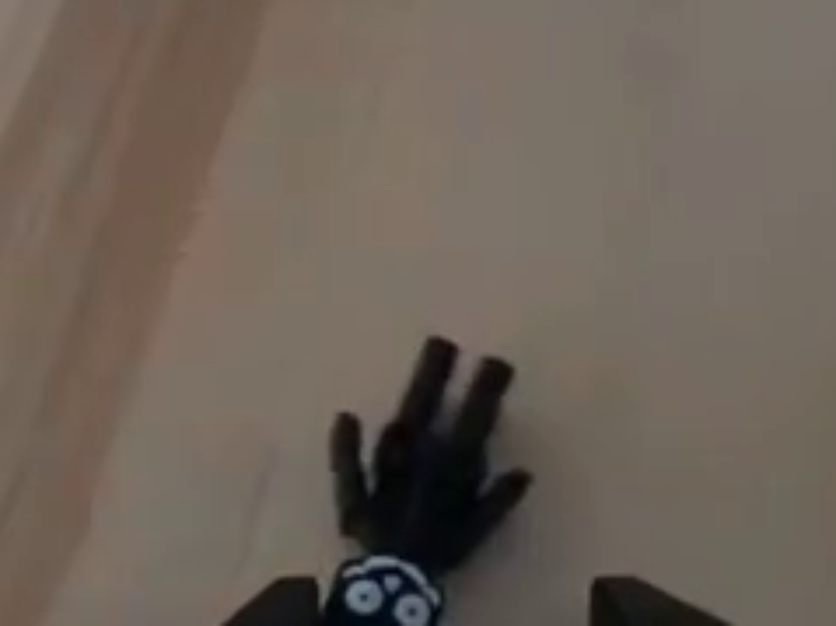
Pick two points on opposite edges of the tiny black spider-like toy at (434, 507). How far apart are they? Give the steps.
True span ≈ 1.8 cm
Opposite edges: (336, 505), (510, 509)
Apparent span = √((510 - 336)² + (509 - 505)²) = 174 px
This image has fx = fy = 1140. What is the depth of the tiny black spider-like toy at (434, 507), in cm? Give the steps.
Distance from the camera = focal length × true span / apparent span = 1140 × 1.8 / 174 = 11.8 cm
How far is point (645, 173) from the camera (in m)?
0.14
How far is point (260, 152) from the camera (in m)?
0.14
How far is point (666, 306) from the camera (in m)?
0.13
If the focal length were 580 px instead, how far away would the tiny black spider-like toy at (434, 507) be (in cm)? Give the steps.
Distance from the camera = focal length × true span / apparent span = 580 × 1.8 / 174 = 6.0 cm
